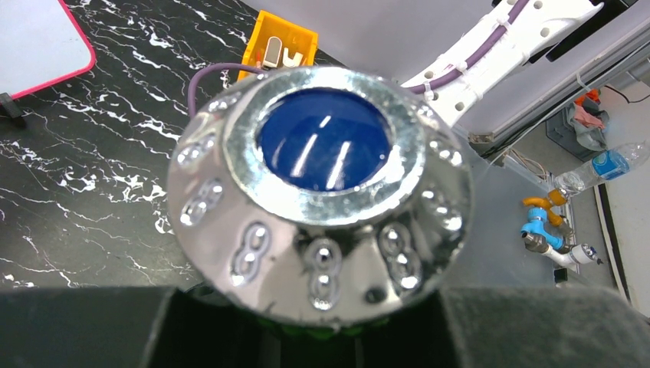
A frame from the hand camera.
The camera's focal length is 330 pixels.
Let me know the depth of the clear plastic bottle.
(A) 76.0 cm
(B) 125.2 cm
A
